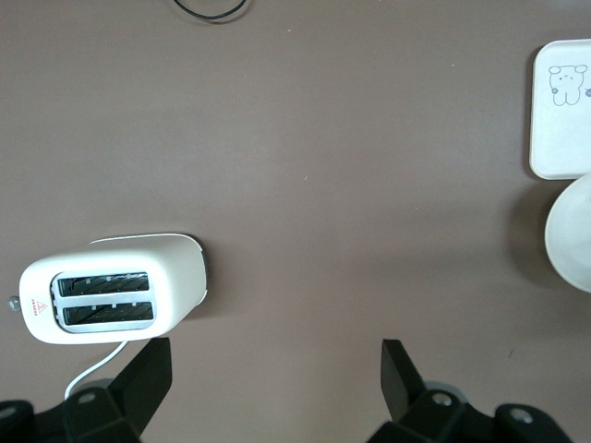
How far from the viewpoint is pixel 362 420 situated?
2.178 ft

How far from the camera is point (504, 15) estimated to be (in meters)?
0.575

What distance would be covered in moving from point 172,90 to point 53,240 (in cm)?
34.8

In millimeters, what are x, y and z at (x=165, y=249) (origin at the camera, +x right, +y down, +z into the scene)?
(-194, 35, 523)

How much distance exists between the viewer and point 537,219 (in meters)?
0.613

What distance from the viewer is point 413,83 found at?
0.592 meters

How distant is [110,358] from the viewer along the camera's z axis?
26.17 inches

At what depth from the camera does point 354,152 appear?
1.998 ft

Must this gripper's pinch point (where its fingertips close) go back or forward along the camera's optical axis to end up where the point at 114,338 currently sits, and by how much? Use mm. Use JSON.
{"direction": "forward", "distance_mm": 335}

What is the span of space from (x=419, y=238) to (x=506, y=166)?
0.189 metres

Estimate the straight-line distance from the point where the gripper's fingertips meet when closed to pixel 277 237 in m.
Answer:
0.469

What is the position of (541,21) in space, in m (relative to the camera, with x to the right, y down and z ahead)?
(0.393, -0.329, 0.574)

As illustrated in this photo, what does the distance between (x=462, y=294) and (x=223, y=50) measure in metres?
0.590

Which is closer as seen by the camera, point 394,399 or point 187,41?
point 394,399

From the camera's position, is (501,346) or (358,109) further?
(501,346)

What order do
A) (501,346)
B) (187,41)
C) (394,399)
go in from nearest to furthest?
1. (394,399)
2. (187,41)
3. (501,346)

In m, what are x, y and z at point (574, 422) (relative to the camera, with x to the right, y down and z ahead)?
(0.504, 0.359, 0.650)

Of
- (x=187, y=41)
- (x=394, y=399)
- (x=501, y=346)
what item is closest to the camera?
(x=394, y=399)

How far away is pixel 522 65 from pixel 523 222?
0.860ft

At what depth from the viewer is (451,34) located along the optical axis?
0.581 metres

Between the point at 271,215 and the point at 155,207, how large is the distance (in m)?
0.206

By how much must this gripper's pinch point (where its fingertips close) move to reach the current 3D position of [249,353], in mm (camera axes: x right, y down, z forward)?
(-79, 174, 493)

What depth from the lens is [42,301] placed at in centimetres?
49.0

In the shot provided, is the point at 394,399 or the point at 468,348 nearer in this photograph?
the point at 394,399

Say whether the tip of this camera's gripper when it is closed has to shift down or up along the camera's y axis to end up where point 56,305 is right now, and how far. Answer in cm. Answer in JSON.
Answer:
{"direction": "down", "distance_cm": 4.9}

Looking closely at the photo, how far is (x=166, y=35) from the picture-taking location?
597mm

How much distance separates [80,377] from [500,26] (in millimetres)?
963
